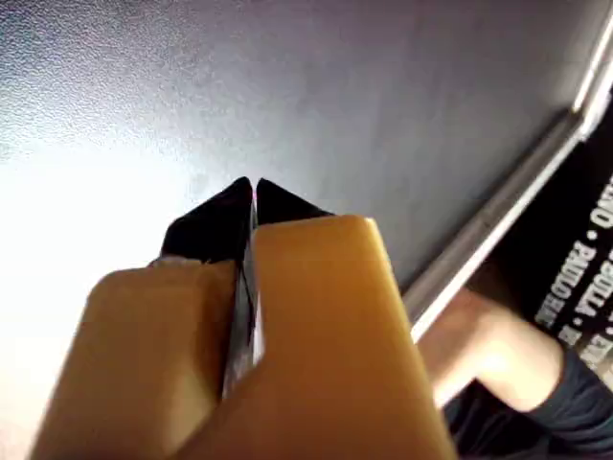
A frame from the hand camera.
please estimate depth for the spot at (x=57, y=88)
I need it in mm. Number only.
178

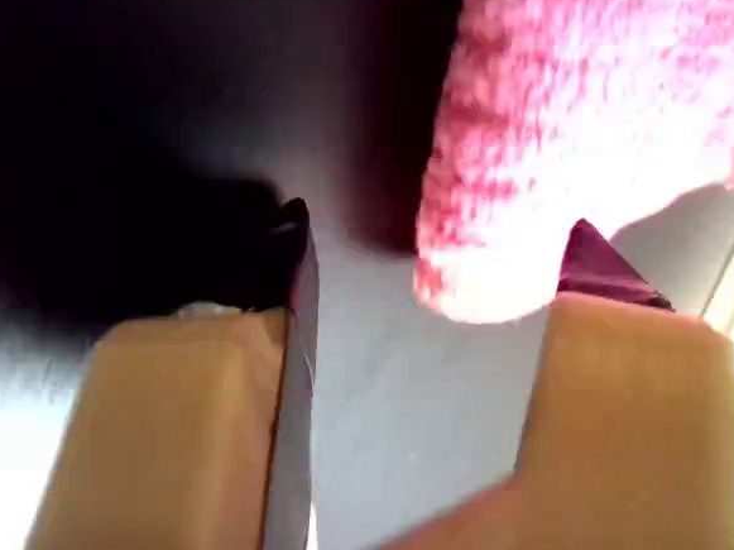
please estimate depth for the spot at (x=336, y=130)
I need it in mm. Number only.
140

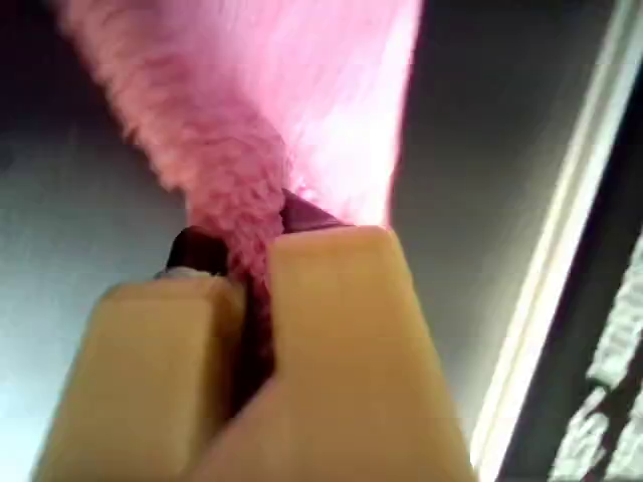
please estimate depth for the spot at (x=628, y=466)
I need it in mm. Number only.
466

